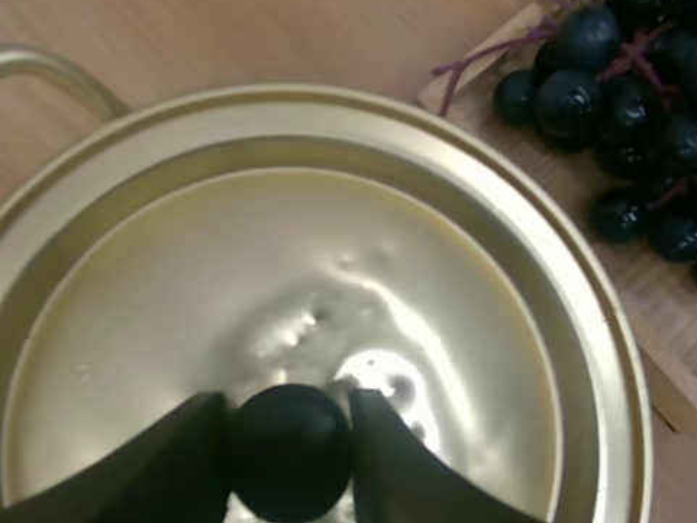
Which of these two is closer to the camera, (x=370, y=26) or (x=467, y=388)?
(x=467, y=388)

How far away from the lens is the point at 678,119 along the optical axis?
0.173m

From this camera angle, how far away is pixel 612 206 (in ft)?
0.653

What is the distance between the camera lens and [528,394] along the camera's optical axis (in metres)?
0.135

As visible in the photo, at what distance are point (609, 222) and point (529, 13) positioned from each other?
0.271ft

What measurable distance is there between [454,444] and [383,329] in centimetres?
3.2

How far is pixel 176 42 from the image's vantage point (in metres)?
0.223

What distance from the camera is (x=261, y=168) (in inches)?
5.50

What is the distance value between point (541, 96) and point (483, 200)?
2.62 inches

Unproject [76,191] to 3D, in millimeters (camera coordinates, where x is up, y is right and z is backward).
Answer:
(16, -62, -129)

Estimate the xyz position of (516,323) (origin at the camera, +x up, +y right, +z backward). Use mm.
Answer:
(-16, 42, -139)

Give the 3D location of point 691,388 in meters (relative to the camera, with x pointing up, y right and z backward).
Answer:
(-0.044, 0.119, -0.189)

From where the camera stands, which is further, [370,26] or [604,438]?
[370,26]

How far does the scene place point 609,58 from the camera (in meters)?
0.184

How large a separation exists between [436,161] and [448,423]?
0.064 meters

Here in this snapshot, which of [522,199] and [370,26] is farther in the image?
[370,26]

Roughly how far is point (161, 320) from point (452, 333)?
0.070 metres

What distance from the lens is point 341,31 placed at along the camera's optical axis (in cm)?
23.1

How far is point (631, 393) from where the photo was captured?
0.442 feet

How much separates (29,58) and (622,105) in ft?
0.553

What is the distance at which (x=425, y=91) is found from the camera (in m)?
0.203
